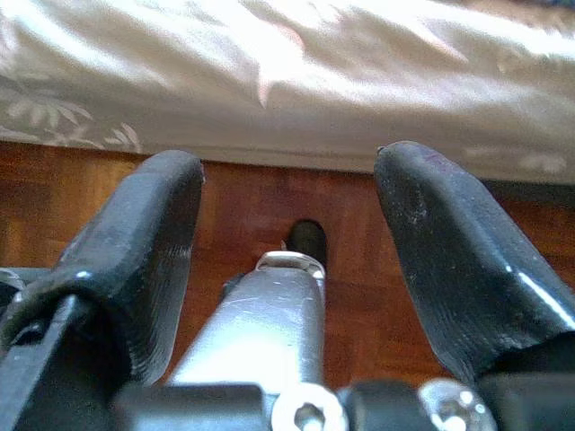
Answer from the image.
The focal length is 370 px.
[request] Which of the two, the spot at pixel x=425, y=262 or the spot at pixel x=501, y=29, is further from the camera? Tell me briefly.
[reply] Looks like the spot at pixel x=501, y=29.
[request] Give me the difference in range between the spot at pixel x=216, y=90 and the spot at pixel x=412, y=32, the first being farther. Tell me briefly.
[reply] The gap is 1.9 inches.
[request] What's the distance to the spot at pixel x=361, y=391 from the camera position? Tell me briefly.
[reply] 1.9 inches.
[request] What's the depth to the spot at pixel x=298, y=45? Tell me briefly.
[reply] 10.1 inches, roughly.
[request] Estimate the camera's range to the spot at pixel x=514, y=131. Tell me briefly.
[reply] Approximately 11.5 inches.
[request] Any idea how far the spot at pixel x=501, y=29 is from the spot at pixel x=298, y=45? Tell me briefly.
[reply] Just about 5.4 inches.
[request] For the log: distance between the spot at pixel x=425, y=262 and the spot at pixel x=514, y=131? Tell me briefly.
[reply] 11.1 inches or so.
